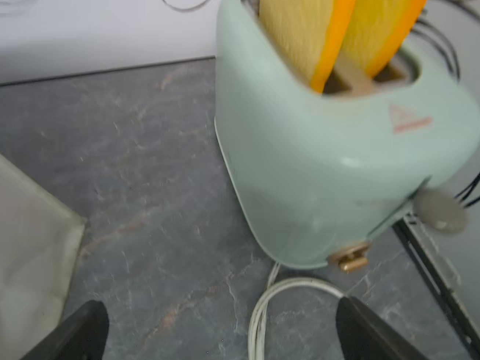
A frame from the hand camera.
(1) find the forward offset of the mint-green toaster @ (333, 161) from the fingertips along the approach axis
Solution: 2.3 inches
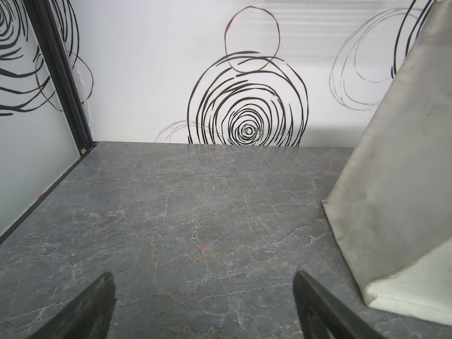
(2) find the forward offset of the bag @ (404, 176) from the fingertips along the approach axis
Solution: 3.8 inches
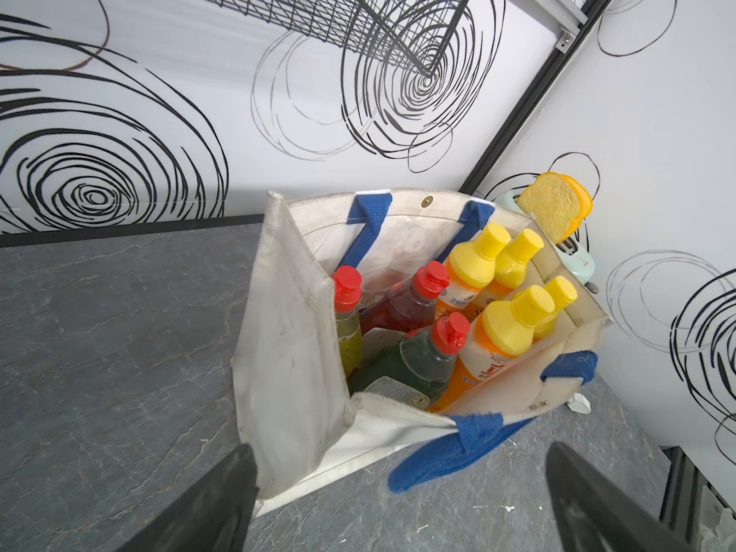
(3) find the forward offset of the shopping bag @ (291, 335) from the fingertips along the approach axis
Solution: 4.5 inches
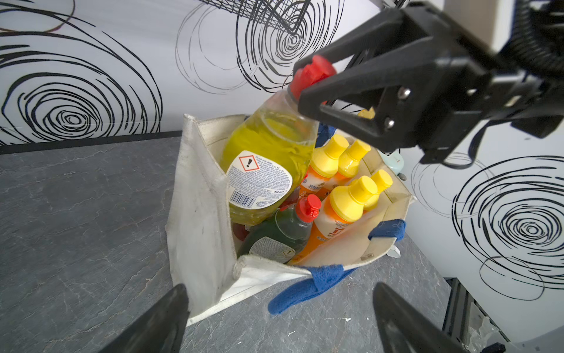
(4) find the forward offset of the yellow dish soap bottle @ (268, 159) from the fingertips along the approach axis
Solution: 4.0 inches
